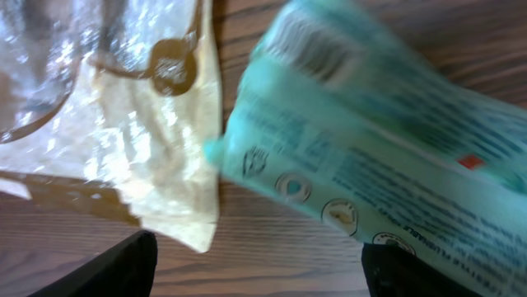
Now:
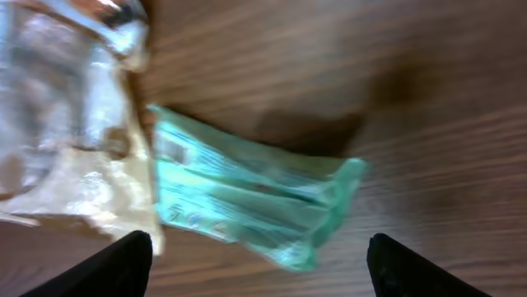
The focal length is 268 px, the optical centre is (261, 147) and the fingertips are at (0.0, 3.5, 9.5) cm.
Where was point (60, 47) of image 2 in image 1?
out of view
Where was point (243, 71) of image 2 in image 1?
out of view
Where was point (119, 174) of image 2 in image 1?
[172, 119]
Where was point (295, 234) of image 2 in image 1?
out of view
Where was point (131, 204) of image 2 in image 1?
[183, 170]
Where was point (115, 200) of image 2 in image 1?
[159, 161]
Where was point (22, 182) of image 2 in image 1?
[12, 123]
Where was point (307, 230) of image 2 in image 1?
out of view
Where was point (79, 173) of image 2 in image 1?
[106, 112]
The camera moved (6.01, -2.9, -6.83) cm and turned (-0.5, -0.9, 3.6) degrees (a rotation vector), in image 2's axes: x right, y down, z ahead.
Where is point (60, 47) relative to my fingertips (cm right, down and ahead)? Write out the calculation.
Same point in image 1: out of view, so can't triangulate
Depth ≈ 14.7 cm
Right of the camera ≈ -11.2 cm
Down from the camera ≈ -5.5 cm
Offset = (right, down, depth) - fingertips = (-11.2, -5.5, 14.7) - (0.0, 3.5, 9.5) = (-11.2, -9.0, 5.2) cm
Would the fingertips close on that exact spot? no
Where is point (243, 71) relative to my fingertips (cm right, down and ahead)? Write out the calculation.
Same point in image 1: out of view, so can't triangulate
Depth ≈ 14.8 cm
Right of the camera = (x - centre x) · depth / focal length = (243 - 261) · 14.8 / 268 = -1.0 cm
Down from the camera = (y - centre y) · depth / focal length = (71 - 147) · 14.8 / 268 = -4.2 cm
Offset = (right, down, depth) - fingertips = (-1.0, -4.2, 14.8) - (0.0, 3.5, 9.5) = (-1.0, -7.7, 5.3) cm
Would the fingertips close on that exact spot? no
